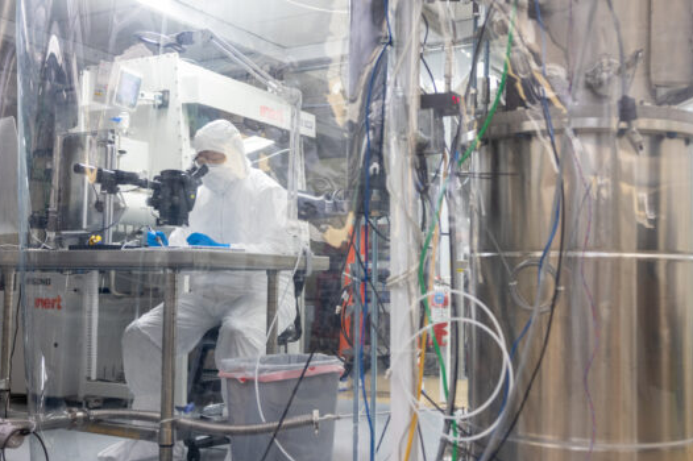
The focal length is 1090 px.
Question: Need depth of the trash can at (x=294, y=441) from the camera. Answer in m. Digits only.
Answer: 3.588

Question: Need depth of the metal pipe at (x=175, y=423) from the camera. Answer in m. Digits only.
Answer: 3.873

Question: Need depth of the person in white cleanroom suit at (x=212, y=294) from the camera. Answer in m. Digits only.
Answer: 3.975

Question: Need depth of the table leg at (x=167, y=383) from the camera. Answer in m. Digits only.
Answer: 3.902

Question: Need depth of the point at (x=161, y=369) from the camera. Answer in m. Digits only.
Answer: 3.939

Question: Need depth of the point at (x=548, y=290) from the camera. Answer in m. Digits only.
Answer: 3.197

